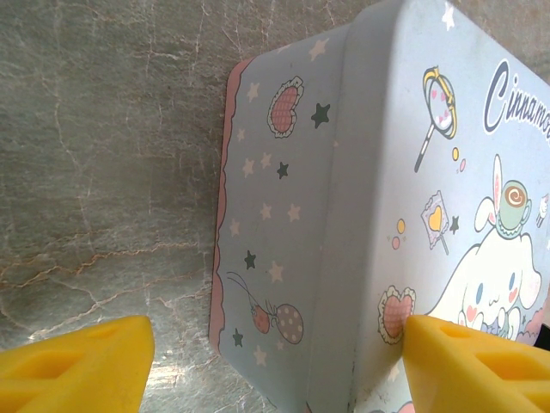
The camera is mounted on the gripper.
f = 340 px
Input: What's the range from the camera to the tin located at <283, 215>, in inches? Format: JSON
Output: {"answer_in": 4.0}
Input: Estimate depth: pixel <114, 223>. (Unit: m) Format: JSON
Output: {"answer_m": 0.112}
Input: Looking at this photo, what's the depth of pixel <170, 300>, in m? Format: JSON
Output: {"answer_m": 0.128}
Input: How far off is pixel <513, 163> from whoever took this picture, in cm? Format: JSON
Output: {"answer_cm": 12.3}
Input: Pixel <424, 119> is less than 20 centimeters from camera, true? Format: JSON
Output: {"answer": true}
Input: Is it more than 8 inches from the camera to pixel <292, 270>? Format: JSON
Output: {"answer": false}
